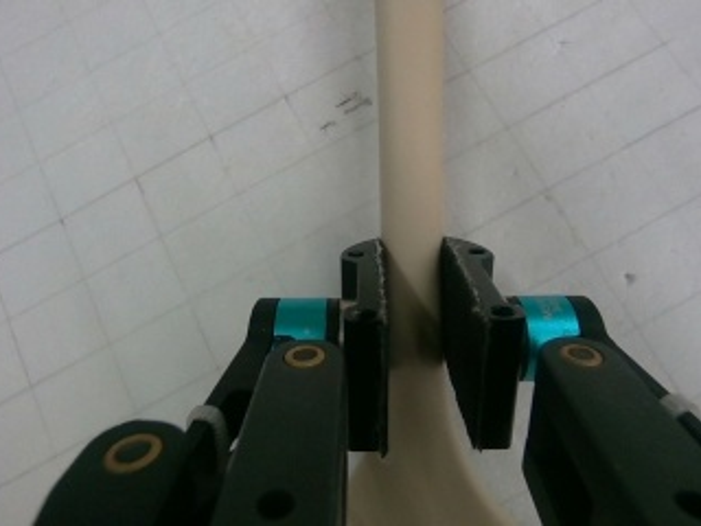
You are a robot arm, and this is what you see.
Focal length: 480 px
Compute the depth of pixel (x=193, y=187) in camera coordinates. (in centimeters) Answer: It's 13.1 cm away.
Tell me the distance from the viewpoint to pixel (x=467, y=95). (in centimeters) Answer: 12.5 cm, roughly.
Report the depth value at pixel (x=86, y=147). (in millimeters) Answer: Around 138 mm.
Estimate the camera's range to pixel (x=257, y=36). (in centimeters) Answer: I'd say 13.7 cm.
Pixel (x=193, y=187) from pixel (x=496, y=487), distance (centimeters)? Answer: About 10.4 cm, straight-line.
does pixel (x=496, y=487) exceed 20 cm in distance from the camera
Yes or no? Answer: No.
